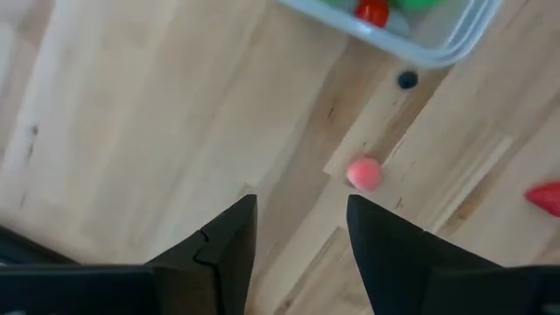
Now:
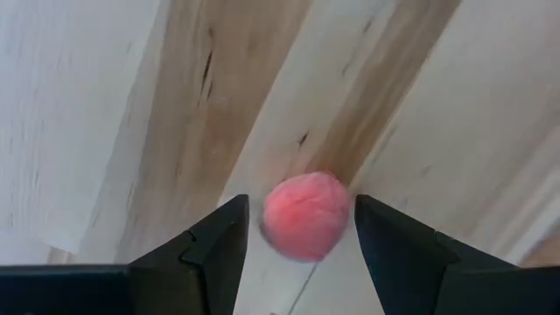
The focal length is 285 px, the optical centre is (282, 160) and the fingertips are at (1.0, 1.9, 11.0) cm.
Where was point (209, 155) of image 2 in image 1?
[325, 145]
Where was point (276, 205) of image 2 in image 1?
[353, 169]
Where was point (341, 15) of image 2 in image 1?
[384, 98]
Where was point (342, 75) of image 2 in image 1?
[383, 120]
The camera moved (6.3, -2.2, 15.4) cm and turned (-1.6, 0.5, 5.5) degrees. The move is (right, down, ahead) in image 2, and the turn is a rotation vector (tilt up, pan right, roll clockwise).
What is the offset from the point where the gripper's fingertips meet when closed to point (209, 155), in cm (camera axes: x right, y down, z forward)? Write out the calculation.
Match in image 1: (325, 145)
Lens distortion: small
Corrected for the turn = (325, 145) rotated by (1.6, -0.5, -5.5) degrees = (321, 133)
Disparity in x = 321 - 209 = 112 px
Pixels from centre = 321 - 282 = 39 px
Depth = (focal length · move right - pixels from centre · move ahead) / disparity = (285 · 6.3 - 39 · 15.4) / 112 = (1795.5 - 600.6) / 112 = 1194.9 / 112 = 10.7 cm
Right of the camera = (x - centre x) · depth / focal length = (209 - 282) · 10.7 / 285 = -2.7 cm
Down from the camera = (y - centre y) · depth / focal length = (155 - 160) · 10.7 / 285 = -0.2 cm
From the fingertips = (right, down, depth) - fingertips = (-2.7, -0.2, 10.7) - (1.0, 1.9, 11.0) = (-3.7, -2.1, -0.3) cm
Between the fingers? no
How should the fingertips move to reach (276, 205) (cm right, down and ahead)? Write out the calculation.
Match in image 1: (353, 169)
Lens distortion: small
Corrected for the turn = (353, 169) rotated by (1.6, -0.5, -5.5) degrees = (351, 154)
Disparity in x = 351 - 276 = 75 px
Pixels from centre = 351 - 282 = 69 px
Depth = (focal length · move right - pixels from centre · move ahead) / disparity = (285 · 6.3 - 69 · 15.4) / 75 = (1795.5 - 1062.6) / 75 = 732.9 / 75 = 9.8 cm
Right of the camera = (x - centre x) · depth / focal length = (276 - 282) · 9.8 / 285 = -0.2 cm
Down from the camera = (y - centre y) · depth / focal length = (205 - 160) · 9.8 / 285 = 1.5 cm
From the fingertips = (right, down, depth) - fingertips = (-0.2, 1.5, 9.8) - (1.0, 1.9, 11.0) = (-1.2, -0.4, -1.2) cm
Between the fingers? yes
